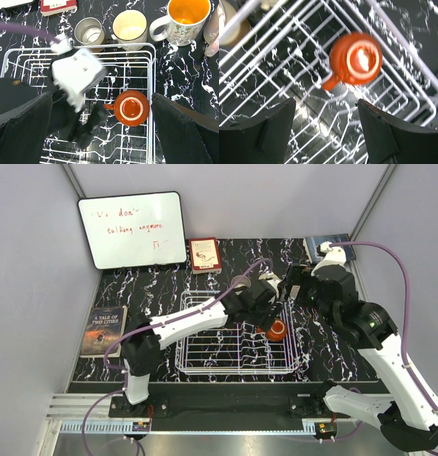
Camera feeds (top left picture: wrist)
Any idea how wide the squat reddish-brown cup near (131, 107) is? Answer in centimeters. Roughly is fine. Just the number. 8
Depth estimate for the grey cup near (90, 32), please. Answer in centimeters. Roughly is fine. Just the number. 53
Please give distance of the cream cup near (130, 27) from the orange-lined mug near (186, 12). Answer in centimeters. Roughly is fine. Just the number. 15
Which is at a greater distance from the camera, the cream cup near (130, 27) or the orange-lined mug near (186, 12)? cream cup
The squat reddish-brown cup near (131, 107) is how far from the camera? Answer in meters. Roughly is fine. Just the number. 0.38
